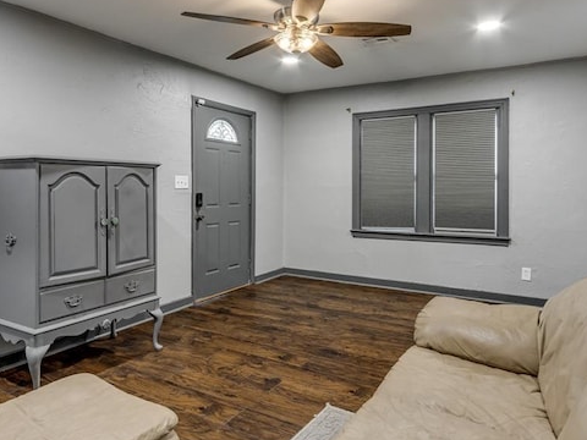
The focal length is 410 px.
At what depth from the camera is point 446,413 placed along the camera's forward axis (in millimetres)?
1478

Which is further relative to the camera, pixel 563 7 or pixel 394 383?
pixel 563 7

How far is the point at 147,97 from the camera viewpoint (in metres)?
3.86

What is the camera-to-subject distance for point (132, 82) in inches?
146

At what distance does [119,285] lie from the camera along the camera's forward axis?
3.01m

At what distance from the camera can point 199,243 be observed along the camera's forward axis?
14.8ft

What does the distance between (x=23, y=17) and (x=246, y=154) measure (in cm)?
263

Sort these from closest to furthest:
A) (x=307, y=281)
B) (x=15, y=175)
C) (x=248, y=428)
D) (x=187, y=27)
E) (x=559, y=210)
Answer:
(x=248, y=428) < (x=15, y=175) < (x=187, y=27) < (x=559, y=210) < (x=307, y=281)

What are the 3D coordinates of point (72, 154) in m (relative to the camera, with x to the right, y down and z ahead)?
(-1.74, -0.52, 3.30)

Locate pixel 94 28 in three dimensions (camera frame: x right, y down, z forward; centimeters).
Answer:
(-160, -155, 330)

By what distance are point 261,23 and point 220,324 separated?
2.60 metres

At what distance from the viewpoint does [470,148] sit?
14.7ft

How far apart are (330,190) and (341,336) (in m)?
2.37

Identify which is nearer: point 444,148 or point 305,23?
point 305,23

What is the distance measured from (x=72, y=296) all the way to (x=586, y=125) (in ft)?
15.3

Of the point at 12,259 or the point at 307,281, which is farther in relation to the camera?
the point at 307,281

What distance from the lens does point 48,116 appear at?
3139 mm

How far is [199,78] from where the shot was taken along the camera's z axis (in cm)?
437

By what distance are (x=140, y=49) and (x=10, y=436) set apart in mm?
3302

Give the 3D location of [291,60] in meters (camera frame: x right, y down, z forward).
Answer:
(-0.02, -1.62, 4.09)

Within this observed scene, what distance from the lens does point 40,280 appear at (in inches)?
101

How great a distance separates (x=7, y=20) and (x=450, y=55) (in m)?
3.64

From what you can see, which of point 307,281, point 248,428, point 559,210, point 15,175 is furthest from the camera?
point 307,281
